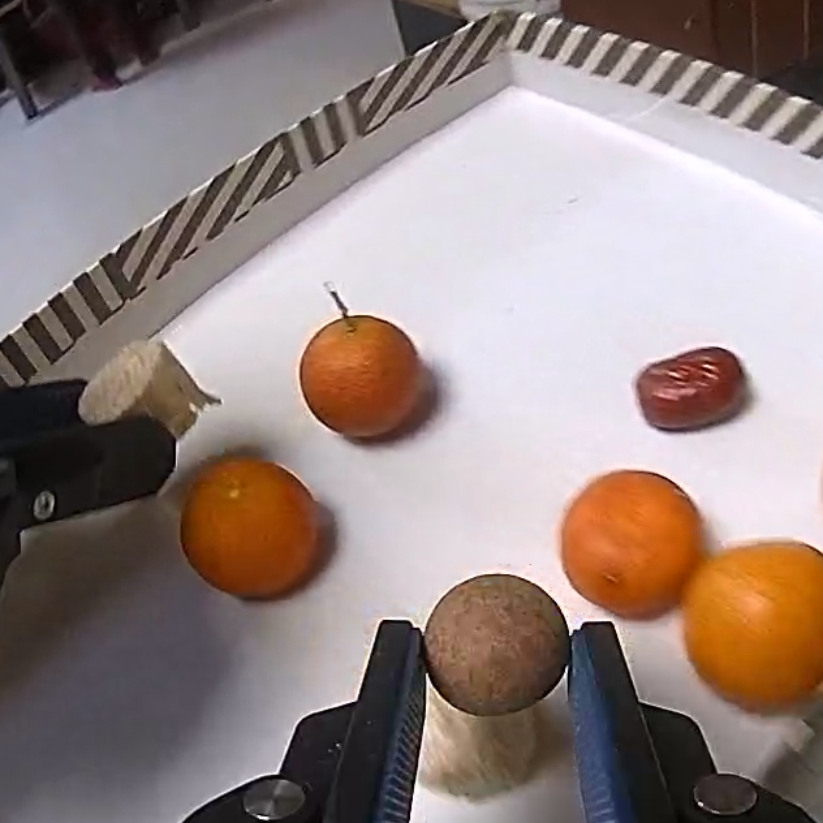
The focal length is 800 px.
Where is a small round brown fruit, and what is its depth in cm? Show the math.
Position in the image: (494, 633)
Edge pixels: (487, 574), (507, 714)
Apparent size = sqrt((507 - 487)^2 + (714 - 574)^2) = 141 px
True size ≈ 2.2 cm
Depth = focal length * true size / apparent size = 800 * 2.2 / 141 = 12.5 cm
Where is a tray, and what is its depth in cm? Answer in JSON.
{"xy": [559, 203], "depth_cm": 26.0}
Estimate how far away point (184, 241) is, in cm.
23.6
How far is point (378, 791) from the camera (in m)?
0.082
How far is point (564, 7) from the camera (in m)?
1.531
